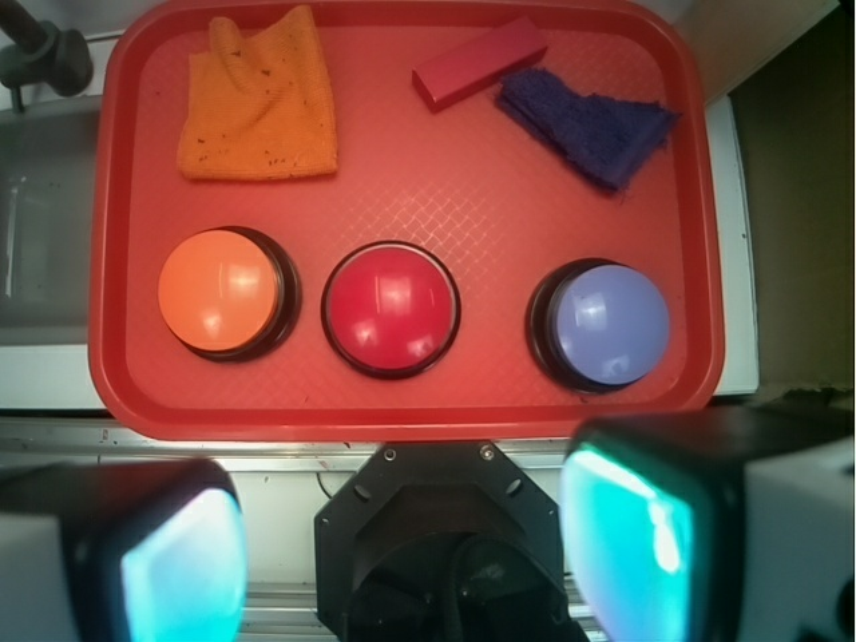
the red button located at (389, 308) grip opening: 81 millimeters.
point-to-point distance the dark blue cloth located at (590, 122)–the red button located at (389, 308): 182 millimeters.
